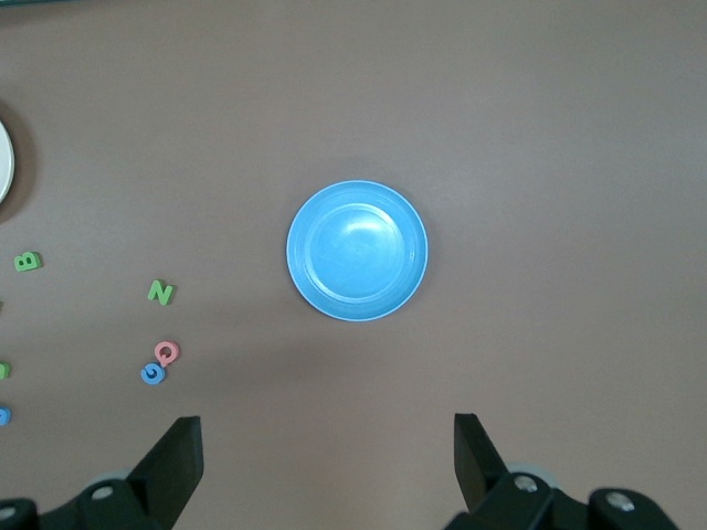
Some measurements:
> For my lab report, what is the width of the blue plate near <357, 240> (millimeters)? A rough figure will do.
197 millimetres wide.
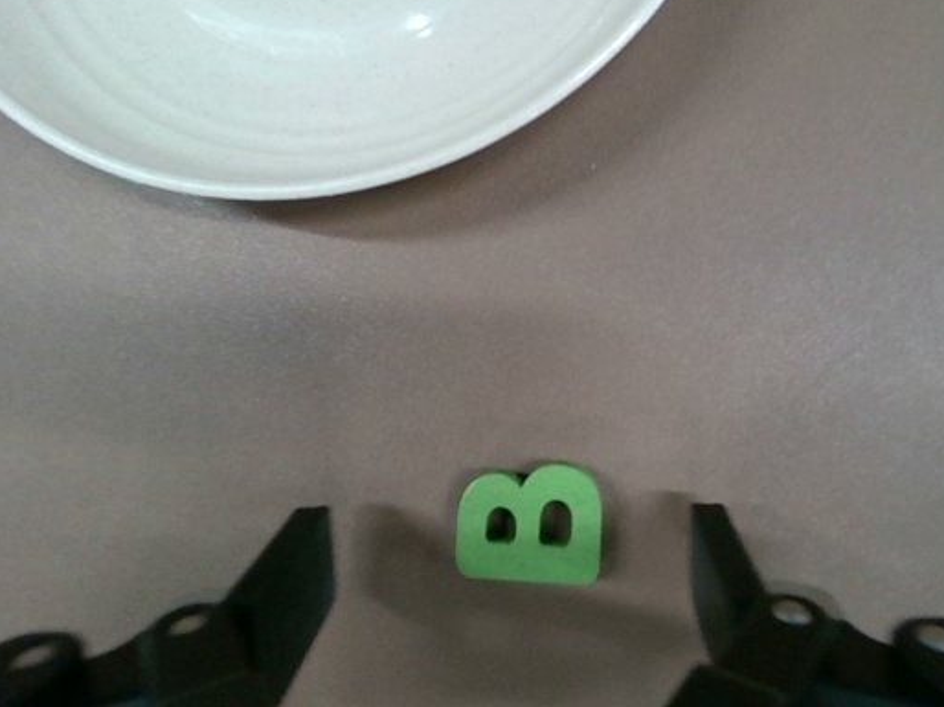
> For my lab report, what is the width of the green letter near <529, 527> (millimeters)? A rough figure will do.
21 millimetres wide.
